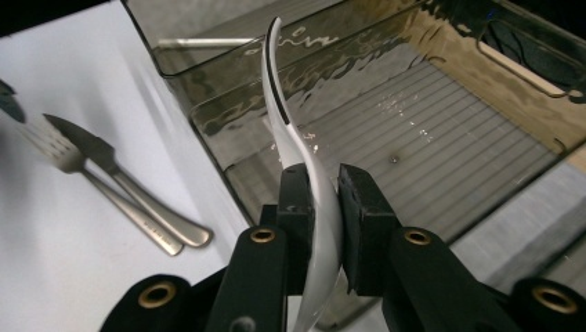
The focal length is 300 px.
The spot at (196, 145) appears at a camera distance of 27.5 centimetres.
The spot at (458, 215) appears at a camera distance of 21.9 centimetres.
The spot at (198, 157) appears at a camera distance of 26.9 centimetres.
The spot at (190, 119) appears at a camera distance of 25.8 centimetres.
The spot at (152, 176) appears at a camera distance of 26.2 centimetres.
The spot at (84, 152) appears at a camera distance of 27.3 centimetres.
